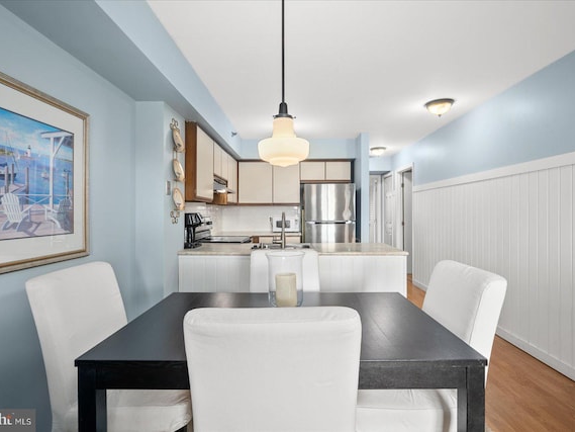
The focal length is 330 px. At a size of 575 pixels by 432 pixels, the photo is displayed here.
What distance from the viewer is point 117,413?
112 cm

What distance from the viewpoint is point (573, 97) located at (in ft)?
7.71

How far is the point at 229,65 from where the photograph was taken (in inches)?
103

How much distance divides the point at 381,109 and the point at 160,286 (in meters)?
2.95

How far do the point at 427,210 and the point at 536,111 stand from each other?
229cm

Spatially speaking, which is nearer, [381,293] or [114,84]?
[381,293]

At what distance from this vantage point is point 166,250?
2647mm

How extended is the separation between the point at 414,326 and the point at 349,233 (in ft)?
11.8

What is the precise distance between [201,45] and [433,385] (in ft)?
7.86

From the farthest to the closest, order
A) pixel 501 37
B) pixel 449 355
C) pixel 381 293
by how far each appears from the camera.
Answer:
pixel 501 37, pixel 381 293, pixel 449 355

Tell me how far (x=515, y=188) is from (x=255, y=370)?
121 inches

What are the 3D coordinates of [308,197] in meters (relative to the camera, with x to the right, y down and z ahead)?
(0.32, -0.28, 4.98)

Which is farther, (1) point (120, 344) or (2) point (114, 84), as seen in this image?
(2) point (114, 84)

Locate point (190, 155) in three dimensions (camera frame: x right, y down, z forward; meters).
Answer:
(-0.93, -0.58, 3.13)

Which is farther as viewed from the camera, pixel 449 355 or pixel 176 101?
pixel 176 101

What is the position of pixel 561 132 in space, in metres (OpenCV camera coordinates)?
(2.06, -0.63, 2.45)

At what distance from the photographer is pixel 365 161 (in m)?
4.77

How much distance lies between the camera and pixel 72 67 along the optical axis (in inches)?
73.2

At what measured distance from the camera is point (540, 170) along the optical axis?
2.63m

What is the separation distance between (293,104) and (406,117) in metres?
1.49

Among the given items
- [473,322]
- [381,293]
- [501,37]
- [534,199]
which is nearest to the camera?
[473,322]

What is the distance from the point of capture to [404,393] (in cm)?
122

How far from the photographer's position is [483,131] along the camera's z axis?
3453 mm
